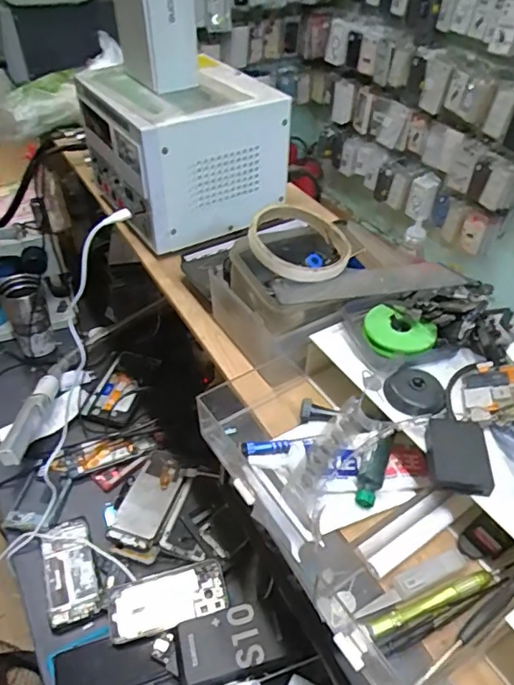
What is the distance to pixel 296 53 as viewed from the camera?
8.021ft

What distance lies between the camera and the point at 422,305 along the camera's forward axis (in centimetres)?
41.6

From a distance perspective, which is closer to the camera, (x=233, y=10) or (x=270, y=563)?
(x=270, y=563)

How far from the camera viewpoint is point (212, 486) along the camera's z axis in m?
0.843

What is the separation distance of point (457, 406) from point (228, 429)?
17.1 centimetres

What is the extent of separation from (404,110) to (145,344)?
1758 mm

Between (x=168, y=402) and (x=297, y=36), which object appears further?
(x=297, y=36)

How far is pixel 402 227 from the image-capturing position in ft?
8.378

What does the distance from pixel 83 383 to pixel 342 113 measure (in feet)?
6.770

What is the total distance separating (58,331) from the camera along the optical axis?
113.2 cm

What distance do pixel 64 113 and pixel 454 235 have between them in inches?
71.03

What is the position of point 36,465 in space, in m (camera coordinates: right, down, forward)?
(-0.375, 0.210, 0.897)

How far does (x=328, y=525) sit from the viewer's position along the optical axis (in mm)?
356

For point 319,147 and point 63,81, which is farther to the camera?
point 319,147

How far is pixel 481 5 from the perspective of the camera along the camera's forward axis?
75.78 inches

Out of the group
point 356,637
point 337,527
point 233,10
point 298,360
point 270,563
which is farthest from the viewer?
point 233,10

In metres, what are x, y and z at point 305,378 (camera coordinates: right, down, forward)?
(0.042, 0.032, 0.458)

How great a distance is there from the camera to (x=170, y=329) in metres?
1.087

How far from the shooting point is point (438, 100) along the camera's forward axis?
6.910ft

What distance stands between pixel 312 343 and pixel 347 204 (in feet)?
8.385

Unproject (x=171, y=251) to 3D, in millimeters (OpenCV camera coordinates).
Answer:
(-95, -100, 583)

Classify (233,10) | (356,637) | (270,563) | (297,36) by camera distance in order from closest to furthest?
(356,637)
(270,563)
(233,10)
(297,36)

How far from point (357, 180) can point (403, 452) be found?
245.5 centimetres
